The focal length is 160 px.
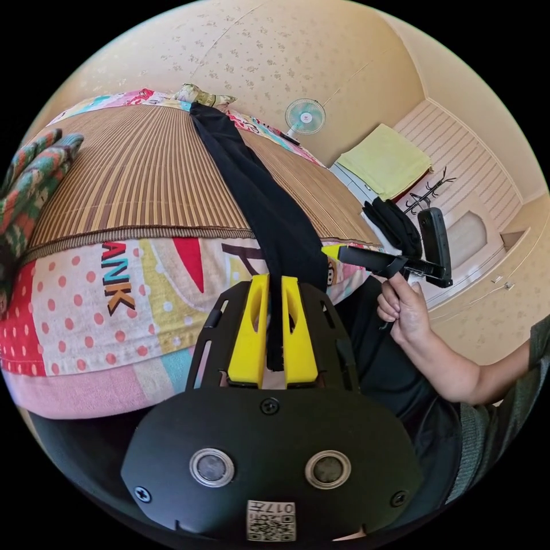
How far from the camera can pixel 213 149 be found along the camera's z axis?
327 mm
